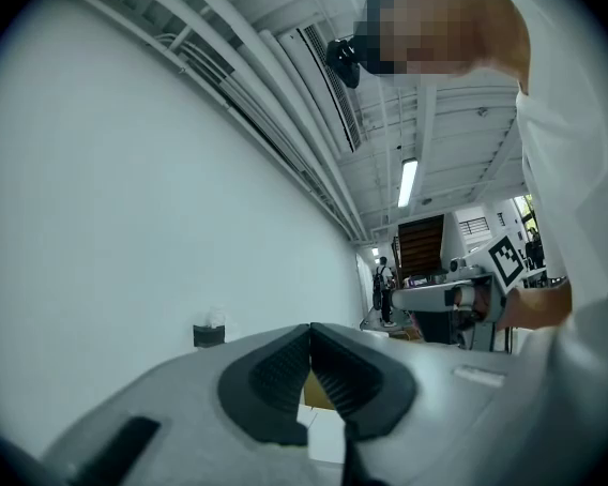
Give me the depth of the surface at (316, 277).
roughly 187.6 cm

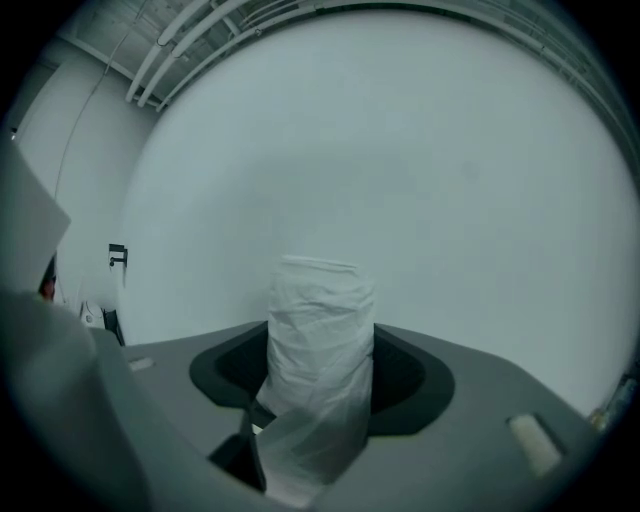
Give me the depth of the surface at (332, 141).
roughly 15.7 cm

